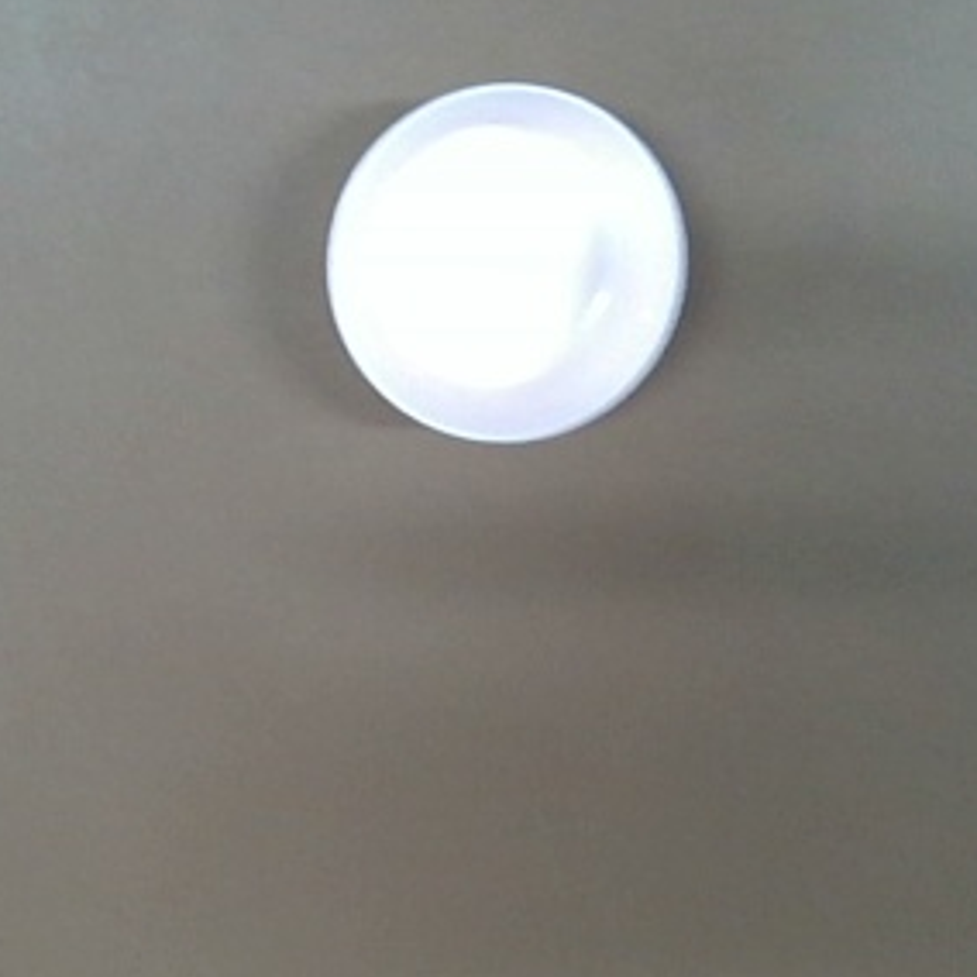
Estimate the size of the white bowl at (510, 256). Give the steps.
Actual size ≈ 12.5 cm
Edge pixels: (380, 390), (635, 135)
Apparent size = √((635 − 380)² + (390 − 135)²) = 361 px
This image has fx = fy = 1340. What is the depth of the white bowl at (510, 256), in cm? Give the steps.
Depth = focal length × actual size ÷ apparent size = 1340 × 12.5 ÷ 361 = 46.4 cm
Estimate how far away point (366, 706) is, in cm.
54.5
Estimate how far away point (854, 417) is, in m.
0.509
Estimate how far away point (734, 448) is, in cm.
51.3
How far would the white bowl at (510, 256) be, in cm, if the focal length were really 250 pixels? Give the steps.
Depth = focal length × actual size ÷ apparent size = 250 × 12.5 ÷ 361 = 8.7 cm
